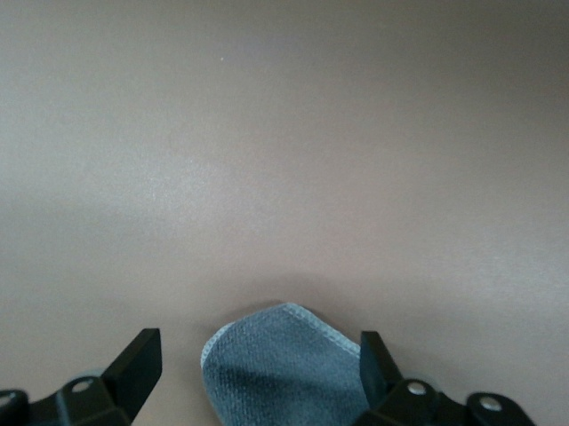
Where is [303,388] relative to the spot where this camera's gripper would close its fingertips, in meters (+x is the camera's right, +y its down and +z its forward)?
(0.019, 0.027, 0.007)

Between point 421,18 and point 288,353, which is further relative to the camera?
point 421,18

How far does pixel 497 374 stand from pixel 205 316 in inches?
6.36

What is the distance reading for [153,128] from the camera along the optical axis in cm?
20.2

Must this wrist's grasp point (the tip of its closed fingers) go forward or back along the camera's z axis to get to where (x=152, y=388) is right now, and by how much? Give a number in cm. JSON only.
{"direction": "back", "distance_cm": 2.4}

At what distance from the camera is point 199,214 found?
197 millimetres

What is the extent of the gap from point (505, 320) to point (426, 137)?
110 millimetres

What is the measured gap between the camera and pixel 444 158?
0.194 metres

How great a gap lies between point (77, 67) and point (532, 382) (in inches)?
12.44

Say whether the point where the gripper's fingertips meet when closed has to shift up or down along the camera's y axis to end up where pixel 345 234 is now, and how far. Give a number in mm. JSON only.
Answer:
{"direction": "up", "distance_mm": 48}

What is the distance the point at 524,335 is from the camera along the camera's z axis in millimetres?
185

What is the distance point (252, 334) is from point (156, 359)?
0.158 ft

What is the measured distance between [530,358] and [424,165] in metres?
0.119

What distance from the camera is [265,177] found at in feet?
0.647

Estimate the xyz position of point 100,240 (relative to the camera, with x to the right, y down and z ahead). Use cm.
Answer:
(-10.7, 1.5, 19.7)

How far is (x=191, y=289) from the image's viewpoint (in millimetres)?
193

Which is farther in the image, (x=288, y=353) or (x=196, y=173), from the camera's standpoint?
(x=196, y=173)

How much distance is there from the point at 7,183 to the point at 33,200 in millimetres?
19

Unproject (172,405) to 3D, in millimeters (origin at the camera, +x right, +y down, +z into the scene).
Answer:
(-63, 105, 188)

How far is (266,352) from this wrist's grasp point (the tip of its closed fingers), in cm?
1.4

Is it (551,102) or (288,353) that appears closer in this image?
(288,353)

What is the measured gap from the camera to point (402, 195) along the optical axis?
194mm

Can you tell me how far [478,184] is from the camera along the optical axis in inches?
7.58

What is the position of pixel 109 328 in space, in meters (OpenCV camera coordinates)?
(-0.100, 0.065, 0.193)

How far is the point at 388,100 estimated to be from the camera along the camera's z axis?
0.198m
